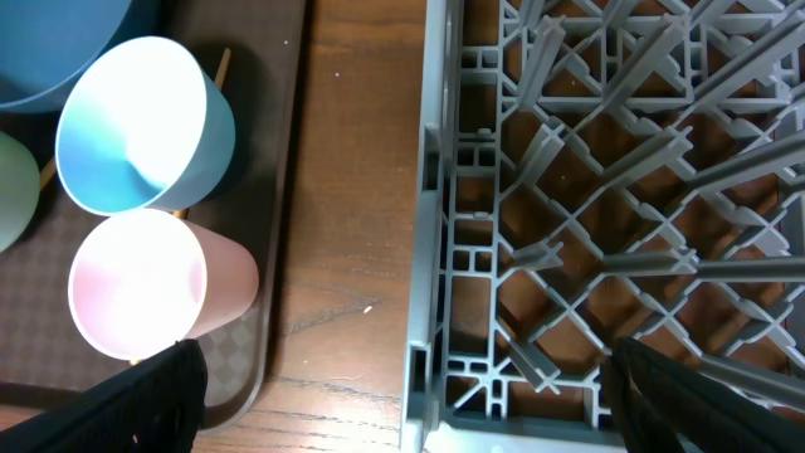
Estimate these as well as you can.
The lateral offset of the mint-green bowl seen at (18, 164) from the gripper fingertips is 11 inches left.
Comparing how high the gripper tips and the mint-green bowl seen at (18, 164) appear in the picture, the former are lower.
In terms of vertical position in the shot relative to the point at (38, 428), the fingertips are further up.
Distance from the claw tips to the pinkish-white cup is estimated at 9 inches.
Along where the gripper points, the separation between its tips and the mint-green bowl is 8 inches.
